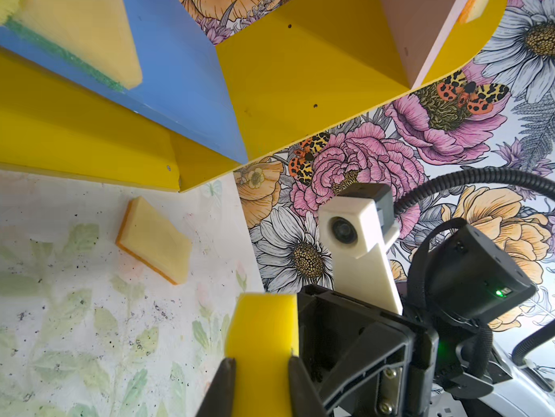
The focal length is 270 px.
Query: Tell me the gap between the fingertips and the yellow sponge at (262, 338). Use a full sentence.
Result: The Euclidean distance from the gripper fingertips to the yellow sponge at (262, 338) is 12 mm.
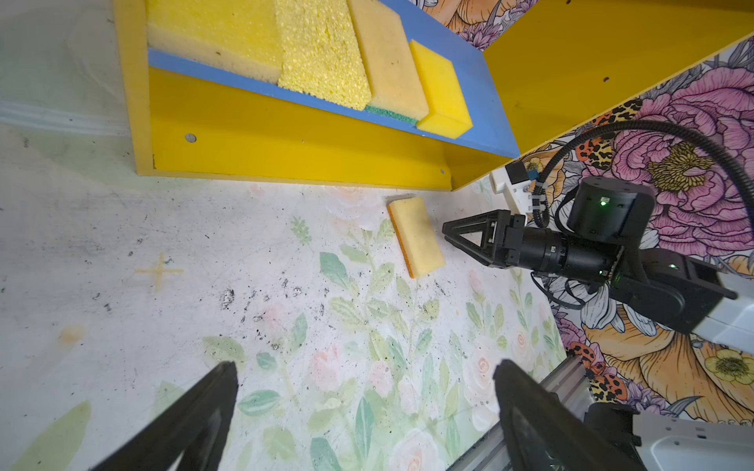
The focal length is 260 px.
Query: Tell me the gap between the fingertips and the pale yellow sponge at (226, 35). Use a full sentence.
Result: The Euclidean distance from the gripper fingertips to the pale yellow sponge at (226, 35) is 182 mm.
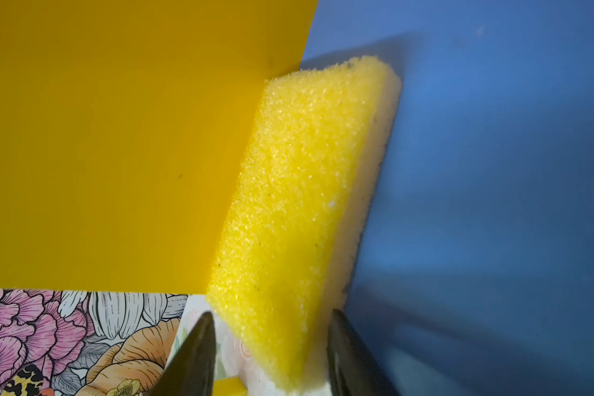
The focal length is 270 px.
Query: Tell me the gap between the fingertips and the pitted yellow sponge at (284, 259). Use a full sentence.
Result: The Euclidean distance from the gripper fingertips to the pitted yellow sponge at (284, 259) is 23 mm.
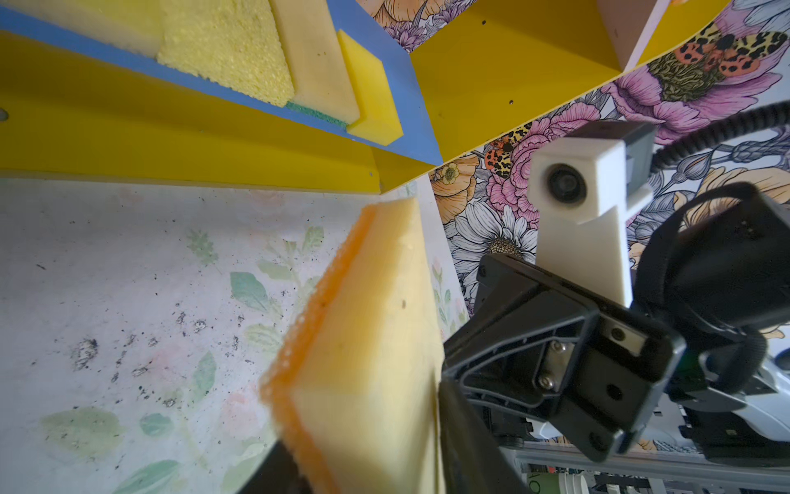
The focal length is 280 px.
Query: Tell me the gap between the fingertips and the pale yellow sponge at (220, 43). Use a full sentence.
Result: The Euclidean distance from the gripper fingertips to the pale yellow sponge at (220, 43) is 185 mm.
